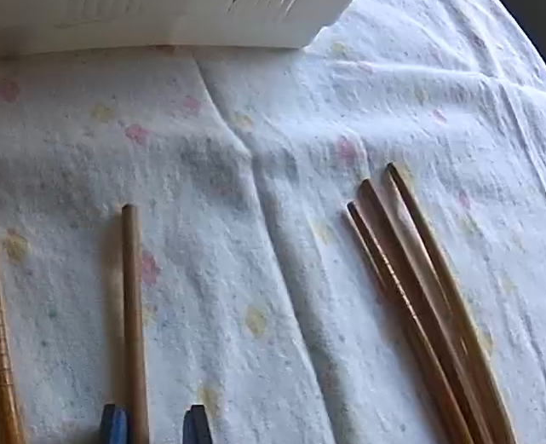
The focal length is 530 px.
1. What depth does the camera see the brown chopstick @ column 132, row 317 at, in centimeters?
13.2 cm from the camera.
2. what depth is the spot at pixel column 520, row 50 at
Use centimeters.
About 32.7 cm.
3. Find out if the spot at pixel column 172, row 85 is farther than 8 cm from the camera
Reply YES or NO.
YES
4. Let me know the depth of the spot at pixel column 444, row 123. Use centimeters.
Depth: 23.5 cm.
5. Is the spot at pixel column 281, row 440 or the spot at pixel column 25, row 412 the nearer one?
That's the spot at pixel column 25, row 412.
6. How far into the scene is the spot at pixel column 391, row 111, counting from the camera, in centimeters?
22.0 cm from the camera.
